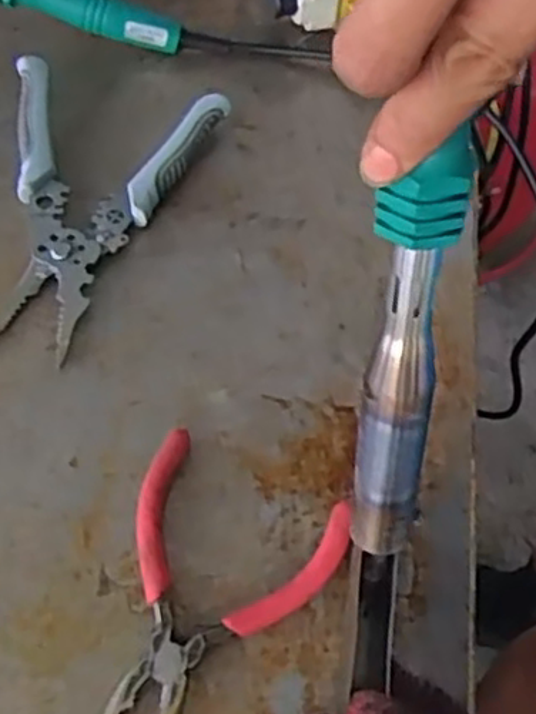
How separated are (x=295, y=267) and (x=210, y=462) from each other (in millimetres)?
128

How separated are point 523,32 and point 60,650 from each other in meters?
0.298

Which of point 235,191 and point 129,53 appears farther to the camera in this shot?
point 129,53

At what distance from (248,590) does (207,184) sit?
23.6 cm

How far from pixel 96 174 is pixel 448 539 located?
0.286m

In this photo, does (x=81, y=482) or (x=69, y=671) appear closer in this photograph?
(x=69, y=671)

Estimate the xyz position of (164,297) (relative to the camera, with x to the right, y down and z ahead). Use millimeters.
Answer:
(-55, -32, 467)

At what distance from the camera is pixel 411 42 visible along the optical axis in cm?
19.5

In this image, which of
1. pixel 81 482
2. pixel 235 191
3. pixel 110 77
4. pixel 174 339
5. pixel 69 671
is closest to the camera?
pixel 69 671

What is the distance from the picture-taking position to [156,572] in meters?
0.377

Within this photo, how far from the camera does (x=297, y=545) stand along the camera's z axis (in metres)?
0.400

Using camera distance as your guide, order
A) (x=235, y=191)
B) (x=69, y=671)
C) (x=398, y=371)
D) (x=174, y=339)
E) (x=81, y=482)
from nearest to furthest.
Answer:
(x=398, y=371) < (x=69, y=671) < (x=81, y=482) < (x=174, y=339) < (x=235, y=191)

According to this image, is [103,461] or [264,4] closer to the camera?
[103,461]

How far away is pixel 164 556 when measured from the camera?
0.382m

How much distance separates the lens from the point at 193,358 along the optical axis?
1.473 ft

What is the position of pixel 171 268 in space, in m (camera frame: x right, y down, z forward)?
(-0.052, -0.048, 0.476)

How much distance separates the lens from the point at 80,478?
1.340ft

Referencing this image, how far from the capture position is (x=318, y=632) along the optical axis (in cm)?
38.0

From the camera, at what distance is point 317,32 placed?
22.82 inches

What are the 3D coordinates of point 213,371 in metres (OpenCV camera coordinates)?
(-0.028, 0.007, 0.445)

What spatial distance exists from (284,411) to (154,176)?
15.6cm

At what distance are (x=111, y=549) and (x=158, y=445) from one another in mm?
55

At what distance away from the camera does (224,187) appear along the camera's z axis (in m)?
0.508
